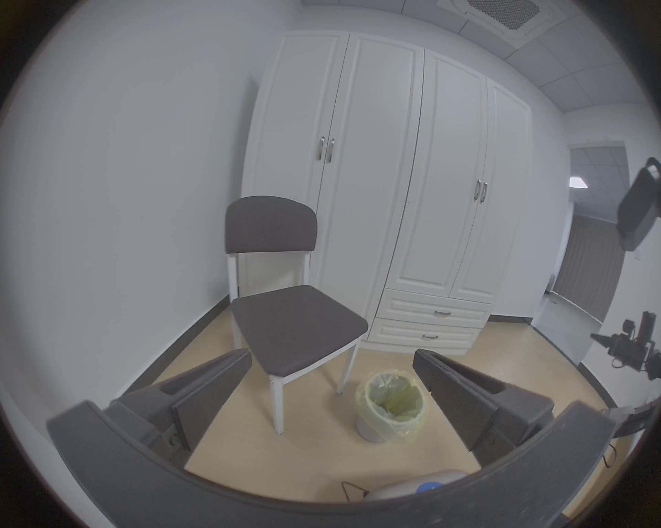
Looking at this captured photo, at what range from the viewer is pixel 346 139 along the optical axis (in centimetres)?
69.1

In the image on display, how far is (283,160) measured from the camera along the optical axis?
2.421 feet

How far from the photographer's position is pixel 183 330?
759 mm

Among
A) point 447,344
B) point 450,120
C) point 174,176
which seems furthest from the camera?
point 447,344

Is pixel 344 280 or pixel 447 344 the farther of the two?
pixel 447 344

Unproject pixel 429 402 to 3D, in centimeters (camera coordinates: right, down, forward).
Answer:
(50.8, 70.1, 69.1)

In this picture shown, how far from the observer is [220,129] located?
72.1cm

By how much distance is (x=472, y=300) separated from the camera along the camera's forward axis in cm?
88.4

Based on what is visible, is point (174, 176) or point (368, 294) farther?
point (368, 294)

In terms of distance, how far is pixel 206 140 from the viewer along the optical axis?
0.660 m

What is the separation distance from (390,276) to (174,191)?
1087 mm

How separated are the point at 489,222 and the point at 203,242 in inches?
61.40

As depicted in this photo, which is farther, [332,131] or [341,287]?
[341,287]

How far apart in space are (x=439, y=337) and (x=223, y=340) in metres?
1.319

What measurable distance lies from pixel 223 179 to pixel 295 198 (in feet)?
1.683

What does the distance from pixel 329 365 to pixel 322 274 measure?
49.9 centimetres

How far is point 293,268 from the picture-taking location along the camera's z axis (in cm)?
89.5

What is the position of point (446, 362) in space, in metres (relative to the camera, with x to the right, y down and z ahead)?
(0.053, 0.044, 0.065)

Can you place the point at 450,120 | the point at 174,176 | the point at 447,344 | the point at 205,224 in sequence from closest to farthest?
the point at 174,176, the point at 450,120, the point at 205,224, the point at 447,344

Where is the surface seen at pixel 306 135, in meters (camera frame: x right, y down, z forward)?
(-0.104, -0.582, 0.695)

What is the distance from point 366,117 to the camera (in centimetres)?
65.0

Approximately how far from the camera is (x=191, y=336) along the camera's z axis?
81.4 cm

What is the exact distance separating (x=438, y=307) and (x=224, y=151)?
4.958 ft
